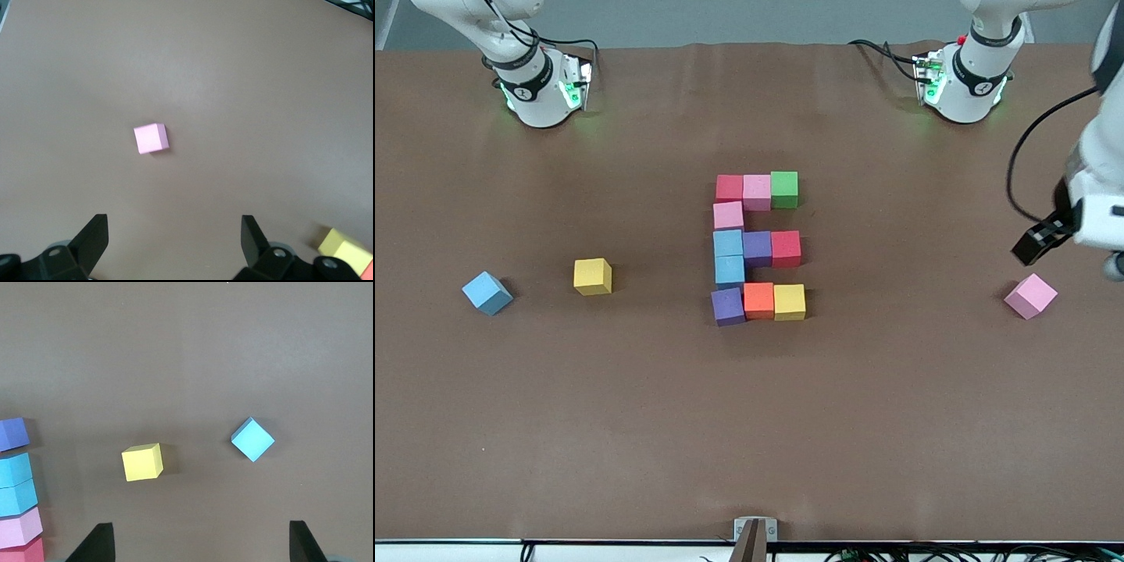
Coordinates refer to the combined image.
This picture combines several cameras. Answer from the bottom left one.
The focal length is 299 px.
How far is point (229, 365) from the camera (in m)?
0.617
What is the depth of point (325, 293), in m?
0.592
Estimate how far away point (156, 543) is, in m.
0.672
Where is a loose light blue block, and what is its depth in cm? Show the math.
Location: (251, 439)
Opposite edges: (240, 450), (263, 428)
Apparent size = sqrt((263 - 240)^2 + (450 - 428)^2) = 32 px
Physical size: about 6.1 cm
Depth = focal length * physical size / apparent size = 299 * 6.1 / 32 = 57.0 cm
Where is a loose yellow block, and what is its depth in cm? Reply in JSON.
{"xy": [142, 460], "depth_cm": 58.7}
